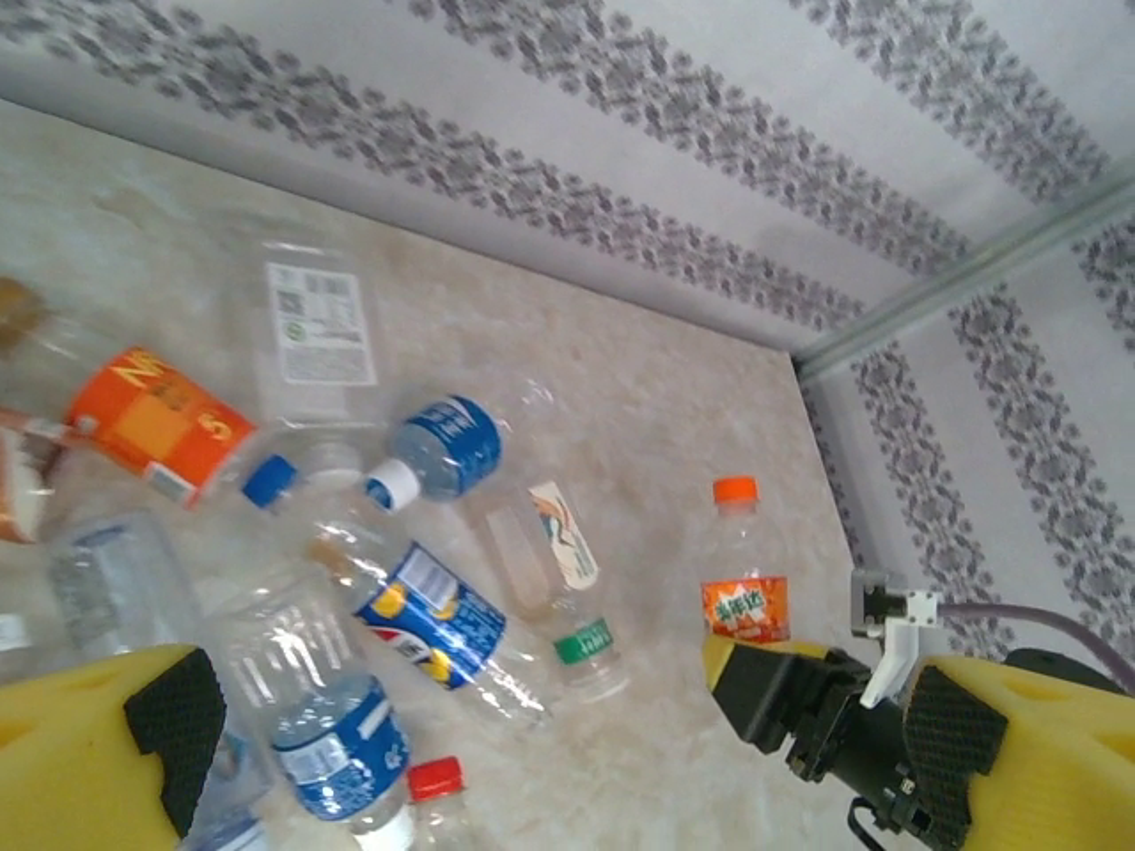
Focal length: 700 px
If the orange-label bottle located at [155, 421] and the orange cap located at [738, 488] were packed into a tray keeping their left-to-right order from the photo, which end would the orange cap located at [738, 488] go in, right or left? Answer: right
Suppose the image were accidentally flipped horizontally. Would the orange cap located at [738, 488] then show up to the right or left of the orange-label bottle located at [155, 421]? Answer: left
